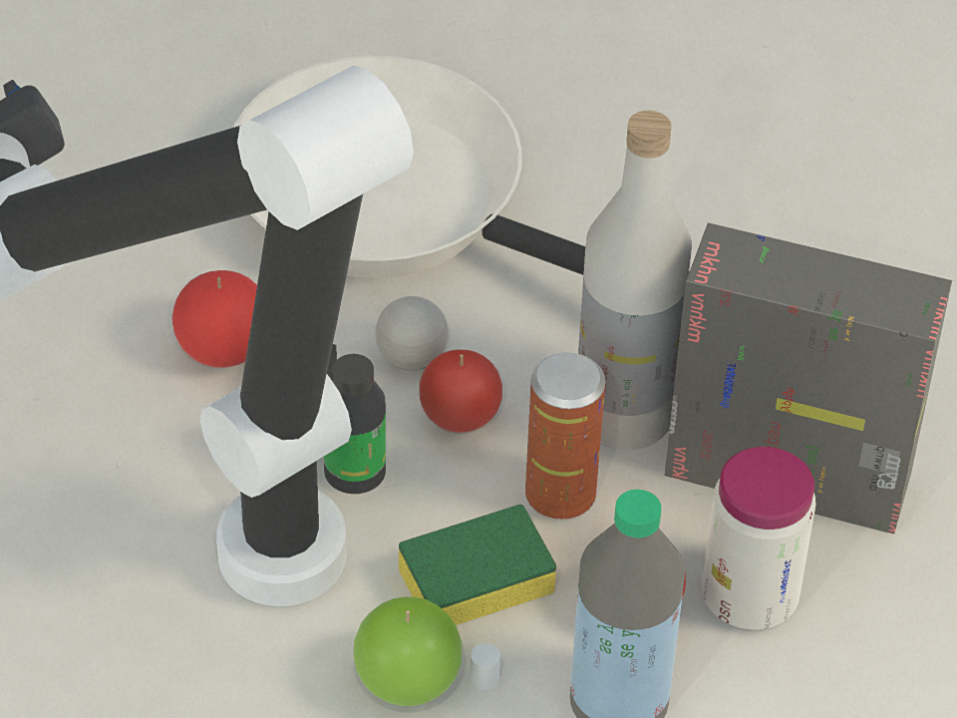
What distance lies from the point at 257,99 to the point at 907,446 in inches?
25.25

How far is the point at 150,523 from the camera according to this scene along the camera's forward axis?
204.7 cm

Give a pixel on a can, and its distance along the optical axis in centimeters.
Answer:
(564, 435), 198.0 centimeters

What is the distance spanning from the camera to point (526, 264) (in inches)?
87.89

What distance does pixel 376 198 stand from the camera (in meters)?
2.27

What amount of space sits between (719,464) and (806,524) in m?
0.15

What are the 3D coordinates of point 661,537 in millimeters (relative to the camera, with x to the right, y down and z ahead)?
(120, 116, 1815)

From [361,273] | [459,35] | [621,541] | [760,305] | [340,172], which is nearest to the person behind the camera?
[340,172]

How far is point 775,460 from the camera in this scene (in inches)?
75.98

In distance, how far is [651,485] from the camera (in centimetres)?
208.1

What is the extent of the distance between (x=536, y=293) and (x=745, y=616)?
1.189 ft

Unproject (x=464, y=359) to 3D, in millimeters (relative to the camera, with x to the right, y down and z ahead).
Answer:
(-11, 0, 2084)

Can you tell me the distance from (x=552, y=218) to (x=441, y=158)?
0.370ft

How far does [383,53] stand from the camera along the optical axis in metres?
2.40

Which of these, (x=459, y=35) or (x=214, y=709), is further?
(x=459, y=35)

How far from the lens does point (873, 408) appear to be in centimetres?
196.3

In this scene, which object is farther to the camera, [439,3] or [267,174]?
[439,3]

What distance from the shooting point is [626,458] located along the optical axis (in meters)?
2.10

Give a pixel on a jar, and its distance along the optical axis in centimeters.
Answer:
(759, 538), 190.9 centimeters
